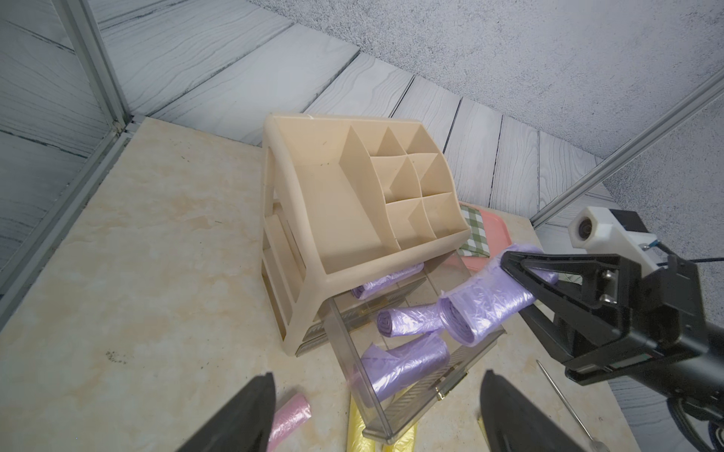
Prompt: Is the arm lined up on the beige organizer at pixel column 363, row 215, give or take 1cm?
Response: No.

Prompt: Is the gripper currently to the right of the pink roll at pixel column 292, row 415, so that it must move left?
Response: Yes.

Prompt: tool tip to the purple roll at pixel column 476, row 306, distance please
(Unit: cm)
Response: Distance from the claw tips to the purple roll at pixel column 476, row 306 is estimated at 13.4cm.

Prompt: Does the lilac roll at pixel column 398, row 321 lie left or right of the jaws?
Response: For alignment with the lilac roll at pixel column 398, row 321, the direction of travel is right.

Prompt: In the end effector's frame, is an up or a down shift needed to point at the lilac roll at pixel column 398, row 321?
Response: In the gripper frame, pointing straight at the lilac roll at pixel column 398, row 321 requires the gripper to move down.

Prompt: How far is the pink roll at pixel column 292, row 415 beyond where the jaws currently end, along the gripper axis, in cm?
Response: The gripper's remaining advance to be level with the pink roll at pixel column 292, row 415 is 13.9cm.

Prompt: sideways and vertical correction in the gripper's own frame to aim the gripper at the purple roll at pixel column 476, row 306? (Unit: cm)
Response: The alignment correction needed for the purple roll at pixel column 476, row 306 in the gripper's frame is 8.3cm right and 4.7cm down.

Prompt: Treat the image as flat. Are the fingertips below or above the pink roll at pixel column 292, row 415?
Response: In the image, the fingertips are above the pink roll at pixel column 292, row 415.

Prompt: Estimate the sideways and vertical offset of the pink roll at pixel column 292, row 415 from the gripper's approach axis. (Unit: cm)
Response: The alignment correction needed for the pink roll at pixel column 292, row 415 in the gripper's own frame is 10.4cm left and 25.9cm down.

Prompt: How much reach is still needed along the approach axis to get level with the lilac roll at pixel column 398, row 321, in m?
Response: Measured along the approach axis, the fingertips are short of the lilac roll at pixel column 398, row 321 by 0.138m.

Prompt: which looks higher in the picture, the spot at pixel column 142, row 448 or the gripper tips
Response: The gripper tips are higher in the picture.

